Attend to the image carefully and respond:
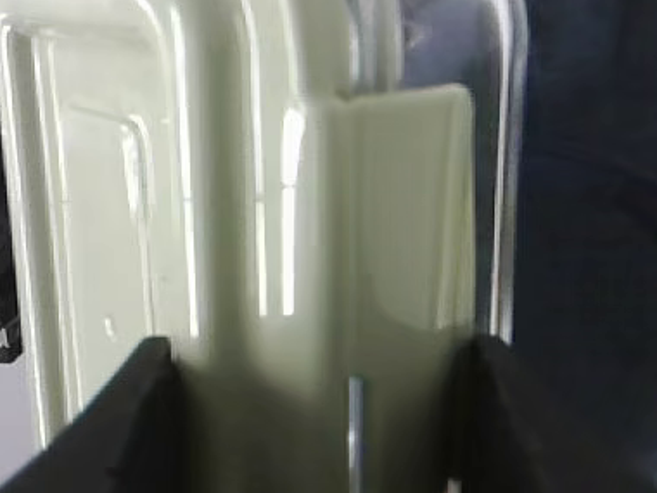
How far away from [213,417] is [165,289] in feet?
0.057

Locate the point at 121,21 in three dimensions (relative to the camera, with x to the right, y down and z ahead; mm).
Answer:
(-26, -28, 106)

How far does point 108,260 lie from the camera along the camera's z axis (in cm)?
13.0

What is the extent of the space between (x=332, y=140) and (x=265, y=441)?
0.123ft

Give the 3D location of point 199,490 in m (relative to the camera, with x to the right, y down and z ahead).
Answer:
(-0.016, 0.031, 0.110)

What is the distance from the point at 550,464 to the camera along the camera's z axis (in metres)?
0.085

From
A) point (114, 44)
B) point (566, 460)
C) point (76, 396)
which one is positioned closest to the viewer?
point (566, 460)

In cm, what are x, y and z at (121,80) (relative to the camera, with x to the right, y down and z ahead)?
(-2.8, -2.2, 11.4)

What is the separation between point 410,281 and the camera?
0.099m

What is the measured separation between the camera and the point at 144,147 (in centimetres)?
11.0

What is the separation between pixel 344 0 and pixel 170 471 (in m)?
0.058

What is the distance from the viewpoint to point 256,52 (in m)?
0.093

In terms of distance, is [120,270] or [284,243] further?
[120,270]

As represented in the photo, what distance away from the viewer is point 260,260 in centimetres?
9.8

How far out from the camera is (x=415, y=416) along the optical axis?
104 millimetres

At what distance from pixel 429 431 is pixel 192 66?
5.3 centimetres

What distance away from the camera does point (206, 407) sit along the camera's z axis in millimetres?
106

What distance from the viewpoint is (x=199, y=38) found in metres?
0.094

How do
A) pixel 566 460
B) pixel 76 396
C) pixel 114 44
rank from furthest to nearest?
pixel 76 396
pixel 114 44
pixel 566 460

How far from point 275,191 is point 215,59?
1.6 cm

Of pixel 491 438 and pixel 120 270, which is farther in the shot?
pixel 120 270

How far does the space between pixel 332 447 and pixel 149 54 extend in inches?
2.06

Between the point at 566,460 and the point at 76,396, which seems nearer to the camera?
the point at 566,460
